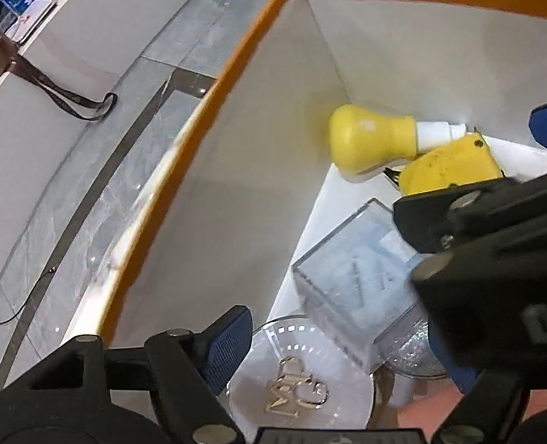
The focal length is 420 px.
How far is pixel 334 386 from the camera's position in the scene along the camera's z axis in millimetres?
175

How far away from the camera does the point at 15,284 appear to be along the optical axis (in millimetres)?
1028

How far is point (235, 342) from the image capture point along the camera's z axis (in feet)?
0.415

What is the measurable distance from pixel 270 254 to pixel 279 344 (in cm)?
4.7

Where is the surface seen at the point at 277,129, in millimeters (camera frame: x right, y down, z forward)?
(1, -42, 190)

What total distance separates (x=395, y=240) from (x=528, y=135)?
0.116m

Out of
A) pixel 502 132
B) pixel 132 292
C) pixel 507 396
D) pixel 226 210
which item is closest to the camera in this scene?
pixel 507 396

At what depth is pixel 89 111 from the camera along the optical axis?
3.571 ft

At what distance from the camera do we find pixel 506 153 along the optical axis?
0.674ft

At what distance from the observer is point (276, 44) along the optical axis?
0.167m

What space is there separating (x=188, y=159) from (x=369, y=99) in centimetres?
13.9

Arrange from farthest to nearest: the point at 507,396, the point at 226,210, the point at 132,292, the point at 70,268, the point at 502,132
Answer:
the point at 70,268
the point at 502,132
the point at 226,210
the point at 132,292
the point at 507,396

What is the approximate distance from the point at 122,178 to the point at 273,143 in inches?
33.98

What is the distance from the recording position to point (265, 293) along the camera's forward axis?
0.722ft

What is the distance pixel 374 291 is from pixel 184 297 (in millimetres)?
73

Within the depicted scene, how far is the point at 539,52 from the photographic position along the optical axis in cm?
14.2

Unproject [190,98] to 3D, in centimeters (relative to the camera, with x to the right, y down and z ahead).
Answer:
(-20.4, -29.3, 96.9)

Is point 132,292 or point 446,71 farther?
point 446,71

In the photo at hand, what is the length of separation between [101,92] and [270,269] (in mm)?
1083

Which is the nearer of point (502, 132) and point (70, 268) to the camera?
point (502, 132)

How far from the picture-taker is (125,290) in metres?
0.130

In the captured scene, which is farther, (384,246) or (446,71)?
(446,71)

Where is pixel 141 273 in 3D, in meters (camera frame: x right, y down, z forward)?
(-0.045, 0.017, 0.136)
